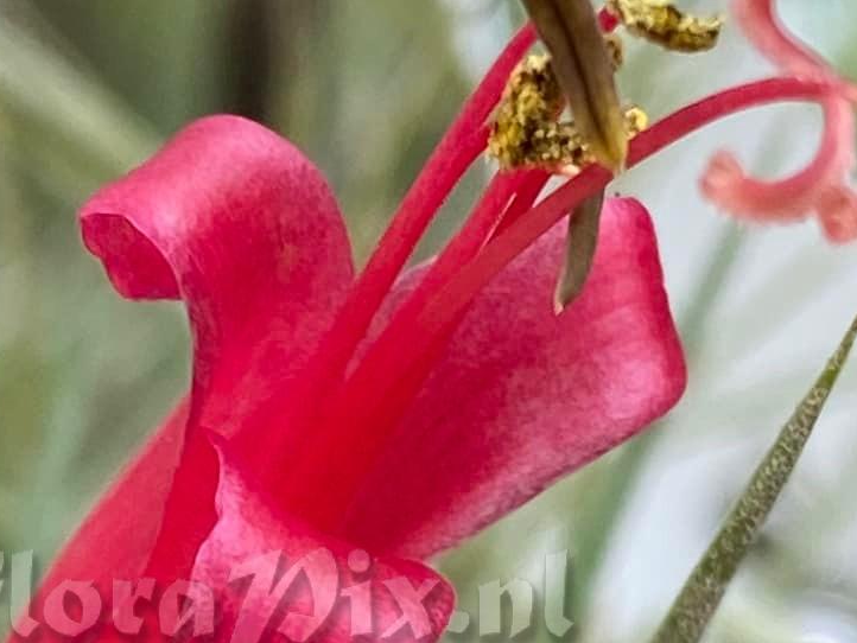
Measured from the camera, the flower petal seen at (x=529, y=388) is 3 inches away.
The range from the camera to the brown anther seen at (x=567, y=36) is 3 inches.
